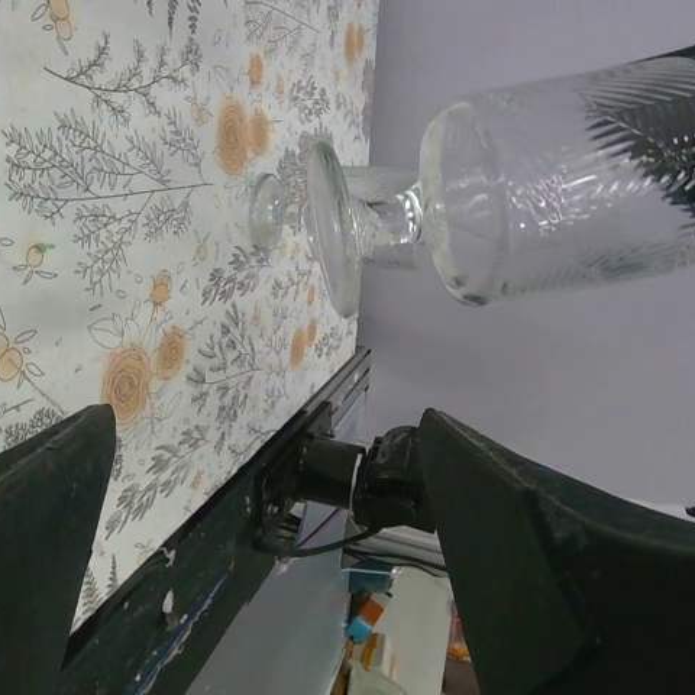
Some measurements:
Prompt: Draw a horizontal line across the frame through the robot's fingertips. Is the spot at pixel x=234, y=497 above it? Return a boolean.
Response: False.

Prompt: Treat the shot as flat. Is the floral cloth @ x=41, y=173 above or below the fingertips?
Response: In the shot, the floral cloth @ x=41, y=173 is above the fingertips.

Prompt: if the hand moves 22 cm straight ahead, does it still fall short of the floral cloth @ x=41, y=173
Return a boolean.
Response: false

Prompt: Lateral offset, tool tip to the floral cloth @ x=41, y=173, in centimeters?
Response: Roughly 8.6 cm to the left.

